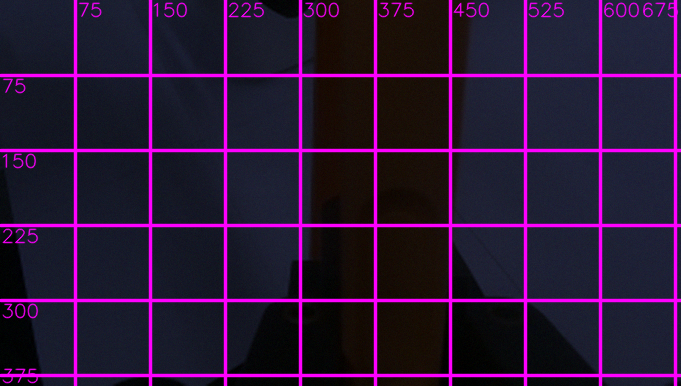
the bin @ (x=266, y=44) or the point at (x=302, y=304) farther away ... the bin @ (x=266, y=44)
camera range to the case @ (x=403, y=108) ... 2.3 in
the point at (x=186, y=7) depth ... 13.5 in
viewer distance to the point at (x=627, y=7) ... 12.1 in
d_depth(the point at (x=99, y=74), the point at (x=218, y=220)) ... 2.6 in
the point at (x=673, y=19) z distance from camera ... 11.8 in
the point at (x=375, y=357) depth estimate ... 2.6 in
